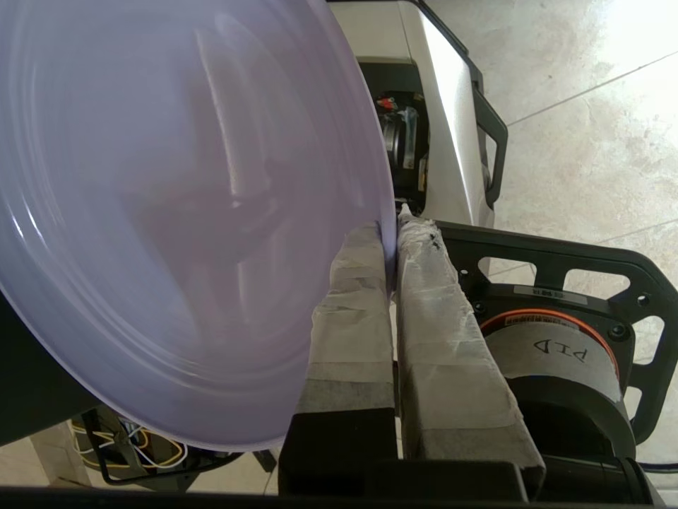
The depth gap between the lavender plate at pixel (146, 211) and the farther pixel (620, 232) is 79 centimeters.
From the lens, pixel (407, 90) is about 82 centimeters away.
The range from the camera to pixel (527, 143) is 99 centimeters.
